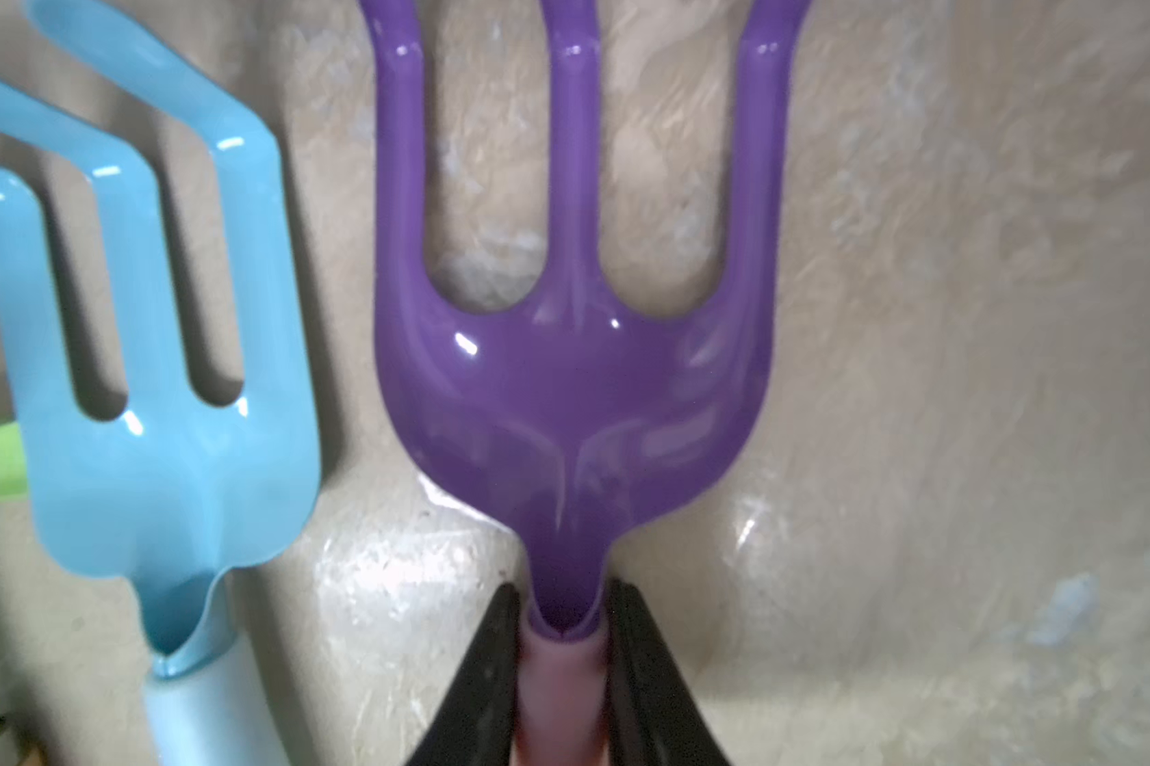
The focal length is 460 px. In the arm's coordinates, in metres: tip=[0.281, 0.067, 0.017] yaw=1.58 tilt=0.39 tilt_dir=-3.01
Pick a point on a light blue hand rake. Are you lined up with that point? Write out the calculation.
Light blue hand rake: at (174, 492)
Going straight down, the gripper lands at: (570, 623)
Offset right in the picture ~ -0.084 m
Offset up in the picture ~ 0.024 m
Picture right, in the arm's axes = (cos(yaw), sin(yaw)) = (cos(1.58), sin(1.58)) = (-0.009, 1.000)
Picture up, in the arm's axes = (-sin(yaw), cos(yaw)) = (-1.000, -0.009)
Move = offset right * picture right + offset up * picture up = -0.084 * (-0.009, 1.000) + 0.024 * (-1.000, -0.009) = (-0.023, -0.084) m
New position = tip + move = (0.281, 0.067) + (-0.023, -0.084) = (0.258, -0.017) m
Length of the move = sqrt((-0.023)**2 + (-0.084)**2) = 0.087 m
Lined up (within 0.02 m)? 0.087 >= 0.02, so no
